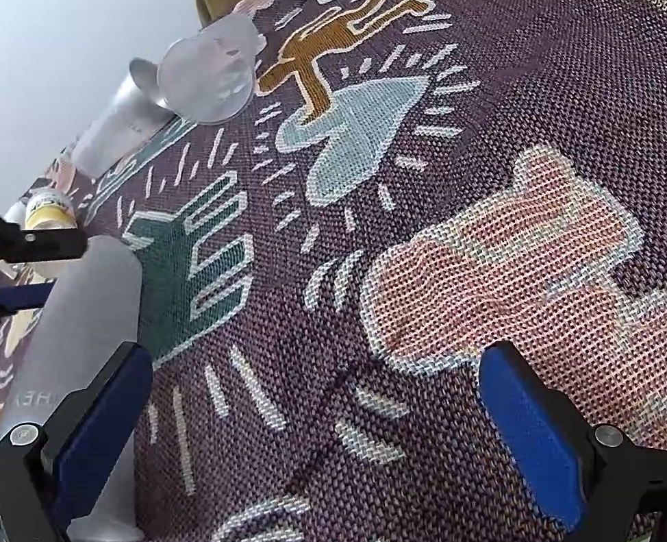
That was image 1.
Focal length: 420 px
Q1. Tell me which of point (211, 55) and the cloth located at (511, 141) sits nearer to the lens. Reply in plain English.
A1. It looks like the cloth located at (511, 141) is nearer.

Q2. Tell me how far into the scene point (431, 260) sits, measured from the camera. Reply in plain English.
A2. I'd say 6.5 in.

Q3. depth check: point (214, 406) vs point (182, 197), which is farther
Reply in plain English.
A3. Point (182, 197) is the farther one.

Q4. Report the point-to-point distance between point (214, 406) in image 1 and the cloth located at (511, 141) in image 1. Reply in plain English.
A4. Around 7.3 in.

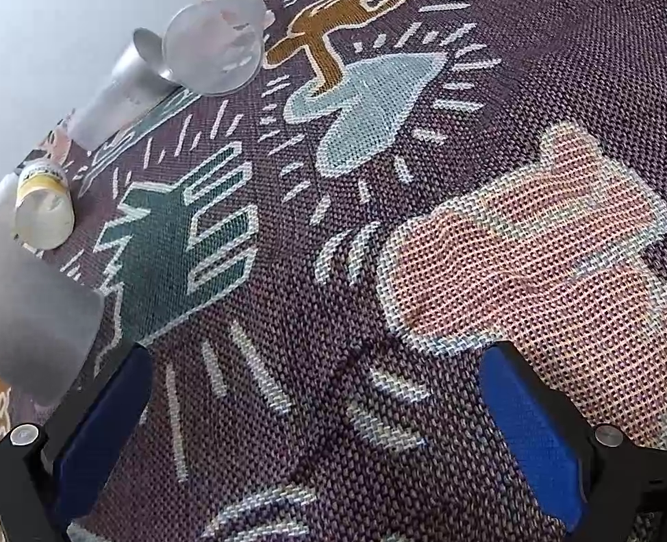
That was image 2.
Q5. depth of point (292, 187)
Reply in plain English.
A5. It's about 8.8 in away.

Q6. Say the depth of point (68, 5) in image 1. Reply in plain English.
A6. Looks like 47.9 in.

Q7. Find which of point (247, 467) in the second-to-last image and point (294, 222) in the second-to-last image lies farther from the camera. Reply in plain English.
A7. Point (294, 222) in the second-to-last image is the more distant one.

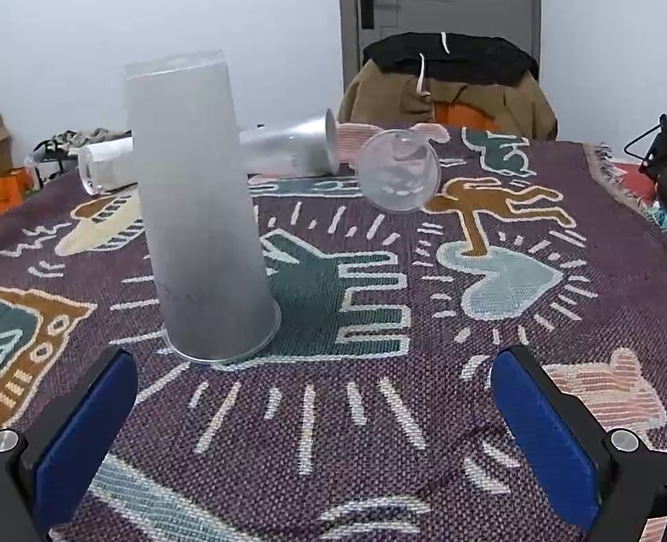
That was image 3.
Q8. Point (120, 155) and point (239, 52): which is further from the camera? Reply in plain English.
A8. Point (239, 52) is farther.

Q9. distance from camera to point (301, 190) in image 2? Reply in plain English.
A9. 8.5 in.

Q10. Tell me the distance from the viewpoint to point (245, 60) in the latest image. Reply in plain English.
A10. 65.8 in or so.

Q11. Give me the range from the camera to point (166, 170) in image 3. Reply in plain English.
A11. Maybe 8.0 in.

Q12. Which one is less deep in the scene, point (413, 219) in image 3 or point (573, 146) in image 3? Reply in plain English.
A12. Point (413, 219) in image 3 is nearer.

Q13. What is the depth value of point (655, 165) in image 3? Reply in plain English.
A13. I'd say 17.1 in.

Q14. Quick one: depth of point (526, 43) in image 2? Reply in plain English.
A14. Roughly 7.9 in.

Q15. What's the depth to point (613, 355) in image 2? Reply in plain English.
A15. It's about 4.3 in away.

